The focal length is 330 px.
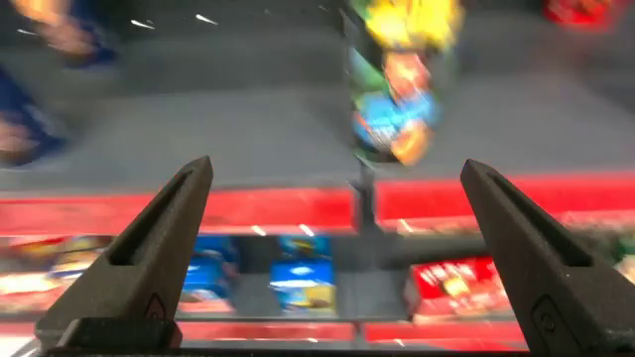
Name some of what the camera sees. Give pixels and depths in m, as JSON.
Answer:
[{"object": "red lip", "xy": [249, 210], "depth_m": 0.293}]

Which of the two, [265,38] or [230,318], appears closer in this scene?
[265,38]

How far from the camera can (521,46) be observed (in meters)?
0.387

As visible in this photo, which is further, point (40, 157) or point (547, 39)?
point (547, 39)

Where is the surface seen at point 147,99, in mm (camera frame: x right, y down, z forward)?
(-197, -91, 377)

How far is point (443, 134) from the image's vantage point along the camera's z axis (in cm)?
31.0

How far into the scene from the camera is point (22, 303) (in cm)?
59.5

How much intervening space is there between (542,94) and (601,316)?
338 millimetres

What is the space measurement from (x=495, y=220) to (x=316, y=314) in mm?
532

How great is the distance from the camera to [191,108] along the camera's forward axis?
1.184 feet

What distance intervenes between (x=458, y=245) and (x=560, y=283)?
637 mm

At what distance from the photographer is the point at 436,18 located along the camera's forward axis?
0.658 feet

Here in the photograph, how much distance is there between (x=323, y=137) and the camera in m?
0.319

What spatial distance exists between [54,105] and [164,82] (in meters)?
0.133

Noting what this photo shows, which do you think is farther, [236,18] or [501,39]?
[236,18]

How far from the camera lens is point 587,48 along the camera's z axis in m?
0.371

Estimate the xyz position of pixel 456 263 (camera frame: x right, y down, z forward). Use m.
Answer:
(0.234, 0.142, 0.537)

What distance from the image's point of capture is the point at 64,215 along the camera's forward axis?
0.976 ft
